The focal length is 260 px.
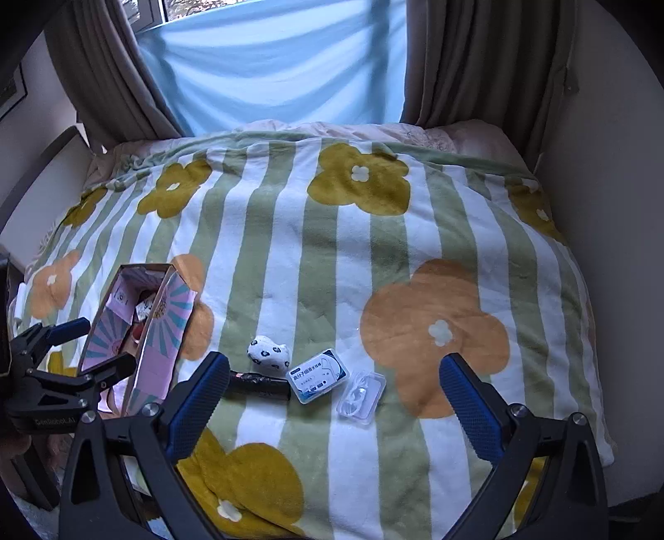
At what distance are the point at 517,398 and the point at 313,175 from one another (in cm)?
64.4

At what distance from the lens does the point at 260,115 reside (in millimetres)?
838

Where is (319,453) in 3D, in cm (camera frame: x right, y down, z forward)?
(-1.7, 24.3, 30.0)

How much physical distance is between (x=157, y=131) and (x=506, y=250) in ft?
4.383

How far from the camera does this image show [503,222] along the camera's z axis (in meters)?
0.447

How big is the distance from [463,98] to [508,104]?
17.8 centimetres

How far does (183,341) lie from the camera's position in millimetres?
420

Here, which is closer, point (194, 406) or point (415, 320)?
point (194, 406)

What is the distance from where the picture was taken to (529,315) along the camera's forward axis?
1.254 feet

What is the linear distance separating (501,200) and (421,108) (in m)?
0.424

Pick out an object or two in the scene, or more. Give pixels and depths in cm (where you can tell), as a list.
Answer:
- pale blue drape [282,62]
- wall [614,208]
- black roll [259,384]: 36.6 cm
- clear case [360,398]
- open cardboard box [164,332]: 36.0 cm
- rolled spotted sock [269,354]: 38.2 cm

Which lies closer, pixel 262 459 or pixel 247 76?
pixel 262 459

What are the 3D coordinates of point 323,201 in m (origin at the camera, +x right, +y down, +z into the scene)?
(-0.018, -0.172, 0.531)

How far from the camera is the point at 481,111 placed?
65.1 cm

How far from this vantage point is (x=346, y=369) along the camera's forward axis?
1.221 ft

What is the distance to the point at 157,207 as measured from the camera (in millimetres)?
592

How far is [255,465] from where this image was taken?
288mm

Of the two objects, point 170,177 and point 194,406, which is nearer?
point 194,406
